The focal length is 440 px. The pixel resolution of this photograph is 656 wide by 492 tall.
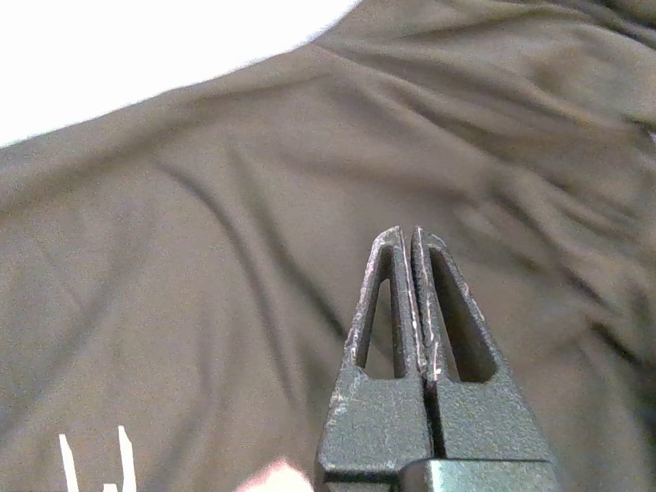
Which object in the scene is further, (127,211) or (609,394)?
(127,211)

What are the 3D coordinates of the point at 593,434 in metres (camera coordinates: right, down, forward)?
(0.109, 0.078, 0.169)

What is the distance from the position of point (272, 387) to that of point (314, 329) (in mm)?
30

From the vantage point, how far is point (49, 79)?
248 millimetres

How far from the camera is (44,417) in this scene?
7.81 inches

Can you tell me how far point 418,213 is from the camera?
19.6 cm

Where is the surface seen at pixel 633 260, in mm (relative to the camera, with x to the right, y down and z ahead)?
(133, 6, 178)

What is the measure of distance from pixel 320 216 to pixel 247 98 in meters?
0.07

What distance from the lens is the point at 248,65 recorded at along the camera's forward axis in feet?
0.73

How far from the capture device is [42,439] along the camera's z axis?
0.20 metres

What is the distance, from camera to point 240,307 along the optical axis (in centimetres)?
19.9

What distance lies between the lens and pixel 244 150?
212mm

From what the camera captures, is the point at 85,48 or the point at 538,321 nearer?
the point at 538,321

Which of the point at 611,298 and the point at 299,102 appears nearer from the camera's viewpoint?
the point at 611,298

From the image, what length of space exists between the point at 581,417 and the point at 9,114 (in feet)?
1.04

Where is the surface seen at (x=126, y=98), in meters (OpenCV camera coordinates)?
(-0.105, -0.078, 0.240)

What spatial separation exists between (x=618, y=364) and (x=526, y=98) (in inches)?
4.80

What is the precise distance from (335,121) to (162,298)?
112 mm

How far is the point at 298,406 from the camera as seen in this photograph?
18.7 centimetres

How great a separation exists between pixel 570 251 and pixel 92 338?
210 millimetres

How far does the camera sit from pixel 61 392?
199 mm
